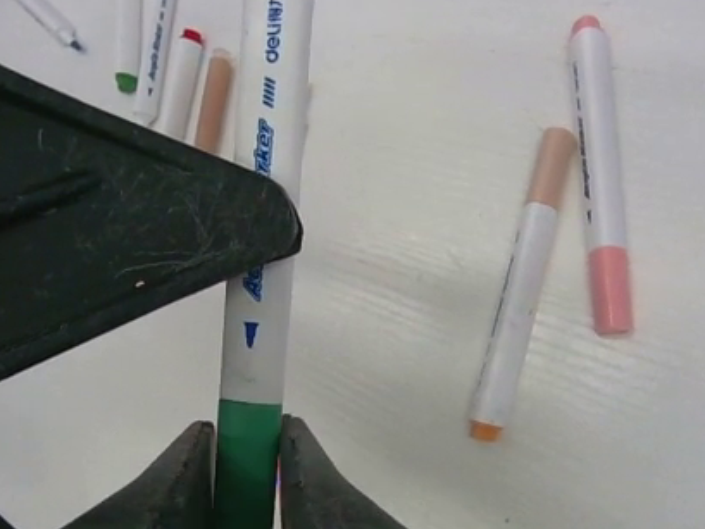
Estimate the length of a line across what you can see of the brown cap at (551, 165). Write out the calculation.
Actual span ≈ 2.9 cm
Endpoints: (541, 202), (563, 128)
Apparent span = √((563 - 541)² + (202 - 128)²) = 77 px
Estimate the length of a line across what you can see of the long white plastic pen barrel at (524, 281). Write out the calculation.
Actual span ≈ 12.1 cm
Endpoints: (484, 439), (563, 130)
Apparent span = √((563 - 484)² + (439 - 130)²) = 319 px
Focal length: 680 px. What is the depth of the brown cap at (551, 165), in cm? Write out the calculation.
Distance = focal length · actual span / apparent span = 680 · 2.9 / 77 = 25.6 cm
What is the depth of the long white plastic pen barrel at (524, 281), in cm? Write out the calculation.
Distance = focal length · actual span / apparent span = 680 · 12.1 / 319 = 25.8 cm
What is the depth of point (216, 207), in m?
0.12
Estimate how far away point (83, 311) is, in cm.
11.3
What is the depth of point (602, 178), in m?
0.25
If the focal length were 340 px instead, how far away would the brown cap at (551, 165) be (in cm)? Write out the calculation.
Distance = focal length · actual span / apparent span = 340 · 2.9 / 77 = 12.8 cm
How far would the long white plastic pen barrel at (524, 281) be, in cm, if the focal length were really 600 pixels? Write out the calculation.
Distance = focal length · actual span / apparent span = 600 · 12.1 / 319 = 22.8 cm
